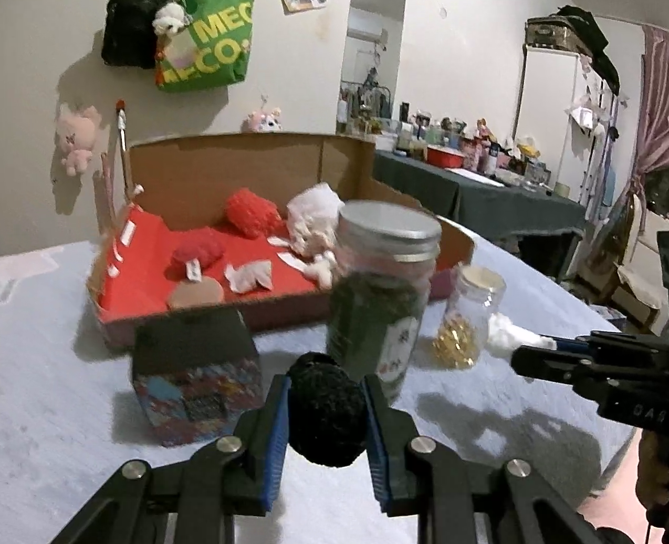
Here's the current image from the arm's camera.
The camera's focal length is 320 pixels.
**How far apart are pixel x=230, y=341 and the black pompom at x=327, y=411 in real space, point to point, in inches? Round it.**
roughly 3in

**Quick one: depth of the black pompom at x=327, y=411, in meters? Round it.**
roughly 0.10m

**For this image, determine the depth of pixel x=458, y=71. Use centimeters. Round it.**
roughly 144cm

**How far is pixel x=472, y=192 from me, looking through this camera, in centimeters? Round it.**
roughly 94cm

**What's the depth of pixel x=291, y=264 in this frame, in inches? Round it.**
roughly 14in

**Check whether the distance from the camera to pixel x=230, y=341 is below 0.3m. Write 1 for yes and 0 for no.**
1

